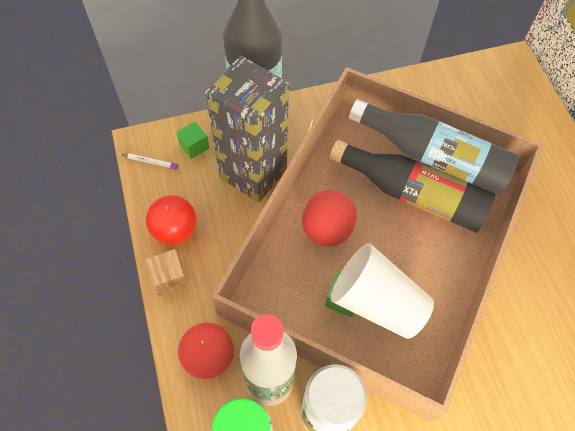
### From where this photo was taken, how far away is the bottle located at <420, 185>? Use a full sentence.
Relative to the camera, the bottle located at <420, 185> sits at a depth of 81.8 cm.

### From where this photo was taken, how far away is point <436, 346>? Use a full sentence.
Relative to the camera, point <436, 346> sits at a depth of 77.4 cm.

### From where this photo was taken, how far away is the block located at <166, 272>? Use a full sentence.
Relative to the camera, the block located at <166, 272> sits at a depth of 77.4 cm.

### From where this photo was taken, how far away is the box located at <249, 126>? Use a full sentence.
Relative to the camera, the box located at <249, 126> sits at a depth of 70.5 cm.

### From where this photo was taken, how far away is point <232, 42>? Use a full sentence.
Relative to the camera, point <232, 42> sits at a depth of 75.0 cm.

